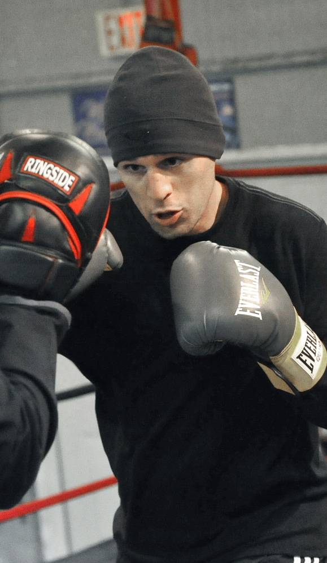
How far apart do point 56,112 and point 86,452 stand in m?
2.89

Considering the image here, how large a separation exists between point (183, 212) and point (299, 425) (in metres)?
0.40

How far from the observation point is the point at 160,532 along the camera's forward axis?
6.13 feet

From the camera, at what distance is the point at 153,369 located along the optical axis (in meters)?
1.88

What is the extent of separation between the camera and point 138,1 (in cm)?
877

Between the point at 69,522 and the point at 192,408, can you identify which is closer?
the point at 192,408

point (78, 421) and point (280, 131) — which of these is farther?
point (280, 131)

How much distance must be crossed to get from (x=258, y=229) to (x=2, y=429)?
2.94 ft

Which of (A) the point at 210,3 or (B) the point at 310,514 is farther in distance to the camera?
(A) the point at 210,3

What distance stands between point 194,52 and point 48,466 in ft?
9.34

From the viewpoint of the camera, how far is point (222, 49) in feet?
29.2

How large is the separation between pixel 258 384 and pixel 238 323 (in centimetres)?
30

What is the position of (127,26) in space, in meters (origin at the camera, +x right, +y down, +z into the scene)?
(-0.25, -1.81, 8.77)

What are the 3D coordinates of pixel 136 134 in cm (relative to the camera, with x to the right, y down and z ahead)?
(-4, -20, 172)

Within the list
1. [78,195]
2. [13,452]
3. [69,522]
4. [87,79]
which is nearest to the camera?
[13,452]

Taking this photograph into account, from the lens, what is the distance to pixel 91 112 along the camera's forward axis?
8.81m

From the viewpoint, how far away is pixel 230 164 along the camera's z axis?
858cm

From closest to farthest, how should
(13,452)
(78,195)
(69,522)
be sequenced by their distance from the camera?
(13,452) < (78,195) < (69,522)

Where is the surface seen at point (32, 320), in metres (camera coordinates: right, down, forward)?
(-0.13, 0.04, 1.21)

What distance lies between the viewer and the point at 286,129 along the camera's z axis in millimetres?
8984

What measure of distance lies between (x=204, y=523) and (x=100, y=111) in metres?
7.12

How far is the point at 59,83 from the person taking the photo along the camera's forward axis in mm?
8703

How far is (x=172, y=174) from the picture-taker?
70.2 inches
